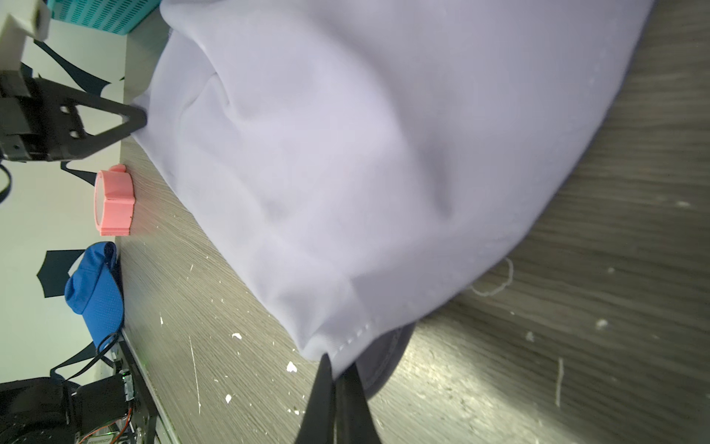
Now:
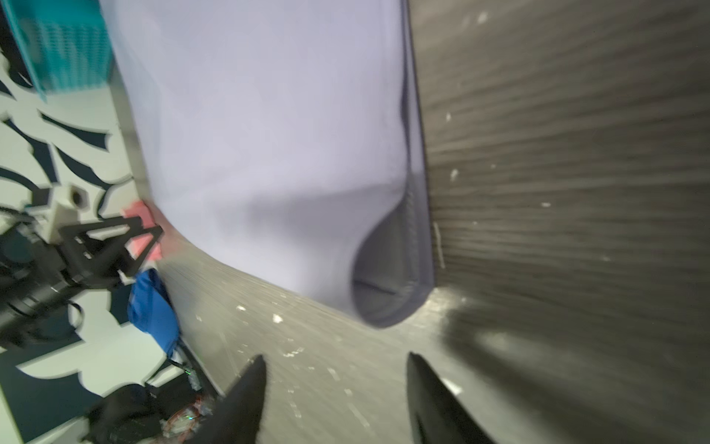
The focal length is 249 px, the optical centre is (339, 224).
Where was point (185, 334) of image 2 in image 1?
[129, 327]
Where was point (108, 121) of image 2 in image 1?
[112, 73]
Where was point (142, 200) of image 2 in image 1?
[124, 165]
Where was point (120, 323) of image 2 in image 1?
[48, 296]
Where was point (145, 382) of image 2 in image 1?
[55, 369]
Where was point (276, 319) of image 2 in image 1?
[289, 366]
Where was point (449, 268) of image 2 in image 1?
[567, 410]
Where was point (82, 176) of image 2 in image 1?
hidden
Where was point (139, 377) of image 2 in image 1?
[49, 362]
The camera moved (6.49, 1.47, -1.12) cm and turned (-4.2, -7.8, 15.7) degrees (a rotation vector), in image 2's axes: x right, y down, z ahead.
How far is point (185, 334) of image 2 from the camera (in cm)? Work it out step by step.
Match in image 1: (129, 327)
Lens distortion: small, but non-square pixels can throw off triangulation
Estimated depth ~ 52.2 cm
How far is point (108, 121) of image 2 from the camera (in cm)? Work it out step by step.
Match in image 1: (112, 73)
Lens distortion: small, but non-square pixels can throw off triangulation
Estimated depth ~ 59.6 cm
